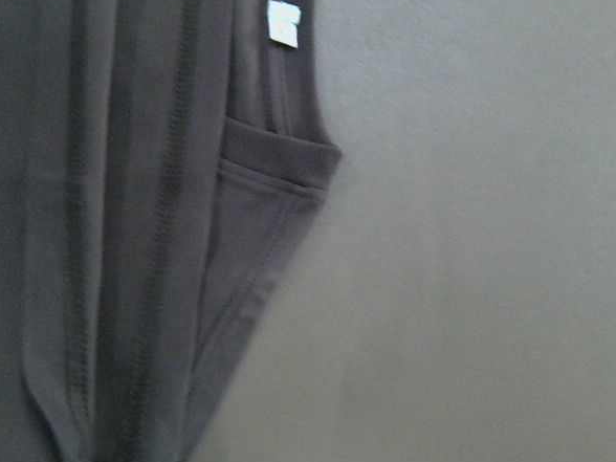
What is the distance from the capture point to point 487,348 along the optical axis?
208 mm

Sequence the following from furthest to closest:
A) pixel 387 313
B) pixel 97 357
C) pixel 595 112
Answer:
1. pixel 595 112
2. pixel 387 313
3. pixel 97 357

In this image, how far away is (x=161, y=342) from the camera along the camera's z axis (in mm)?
184

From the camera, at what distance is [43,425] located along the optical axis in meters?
0.17

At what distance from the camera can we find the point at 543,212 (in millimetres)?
219

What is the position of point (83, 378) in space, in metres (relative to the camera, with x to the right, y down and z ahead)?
(-0.084, 0.055, 0.179)

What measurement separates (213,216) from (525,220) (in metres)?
0.14

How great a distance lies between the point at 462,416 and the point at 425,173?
10.4 cm

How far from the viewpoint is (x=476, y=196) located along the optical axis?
215 millimetres

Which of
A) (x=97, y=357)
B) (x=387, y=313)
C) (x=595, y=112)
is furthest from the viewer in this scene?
(x=595, y=112)

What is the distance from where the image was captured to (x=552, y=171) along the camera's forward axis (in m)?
0.22

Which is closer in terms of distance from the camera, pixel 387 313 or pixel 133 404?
pixel 133 404

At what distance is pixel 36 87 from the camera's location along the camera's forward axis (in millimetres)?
189

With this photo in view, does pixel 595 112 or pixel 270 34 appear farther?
pixel 595 112

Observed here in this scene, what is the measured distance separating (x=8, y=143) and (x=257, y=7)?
0.374 feet

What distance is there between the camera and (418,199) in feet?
0.69

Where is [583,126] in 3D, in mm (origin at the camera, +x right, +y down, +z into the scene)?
(128, -49, 228)

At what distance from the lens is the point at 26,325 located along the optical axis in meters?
0.18

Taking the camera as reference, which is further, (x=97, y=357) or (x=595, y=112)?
(x=595, y=112)

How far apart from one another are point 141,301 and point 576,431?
0.19 m

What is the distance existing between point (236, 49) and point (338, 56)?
4.5 cm

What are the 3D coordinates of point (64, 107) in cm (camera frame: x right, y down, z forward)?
(-9.6, -4.9, 18.9)

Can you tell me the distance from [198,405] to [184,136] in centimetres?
10.6
